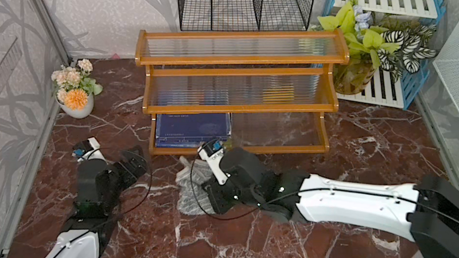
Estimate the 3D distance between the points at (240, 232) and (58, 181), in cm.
49.3
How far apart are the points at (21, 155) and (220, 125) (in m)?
0.570
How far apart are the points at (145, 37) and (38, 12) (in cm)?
43.4
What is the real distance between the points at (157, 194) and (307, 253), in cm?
39.2
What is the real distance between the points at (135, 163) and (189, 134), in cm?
21.9
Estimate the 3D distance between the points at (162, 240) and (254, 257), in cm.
21.9
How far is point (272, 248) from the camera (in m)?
0.839
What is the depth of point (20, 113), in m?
1.012
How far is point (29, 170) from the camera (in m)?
1.018
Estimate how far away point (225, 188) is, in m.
0.726
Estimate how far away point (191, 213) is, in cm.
78.9
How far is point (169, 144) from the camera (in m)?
0.980
